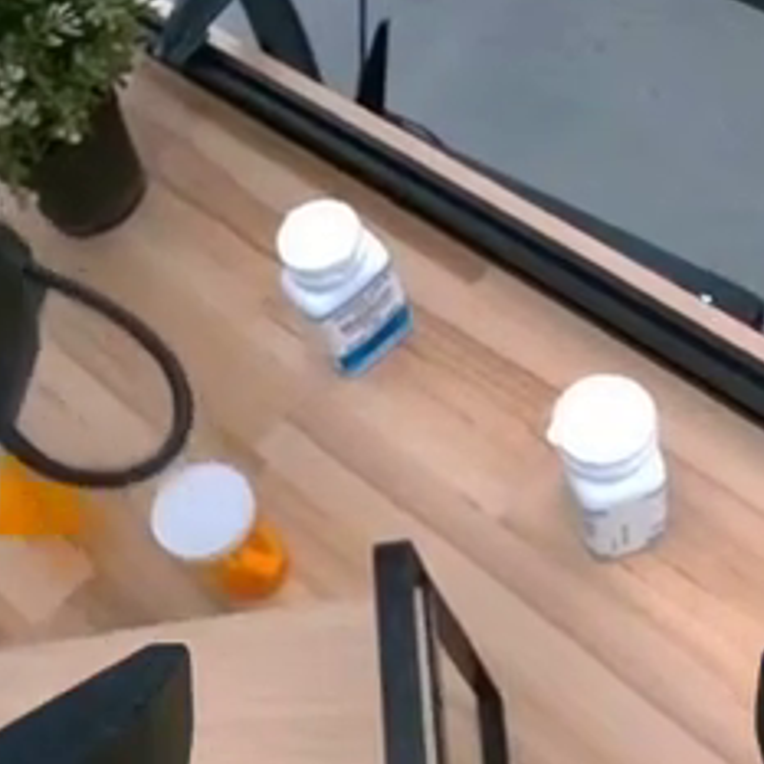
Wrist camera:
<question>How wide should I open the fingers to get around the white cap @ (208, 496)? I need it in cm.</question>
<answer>Just about 4.5 centimetres.</answer>
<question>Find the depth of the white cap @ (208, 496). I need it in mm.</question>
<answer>460 millimetres.</answer>
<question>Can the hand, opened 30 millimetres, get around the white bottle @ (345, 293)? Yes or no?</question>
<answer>No</answer>
